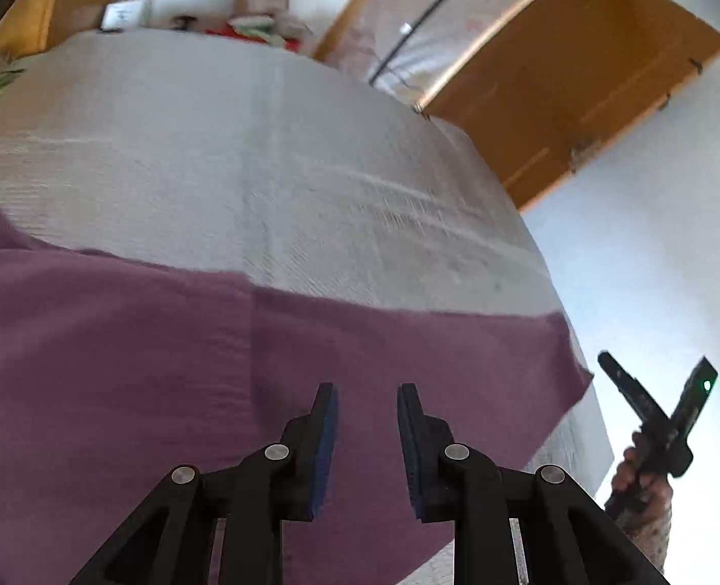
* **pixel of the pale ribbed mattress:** (251, 154)
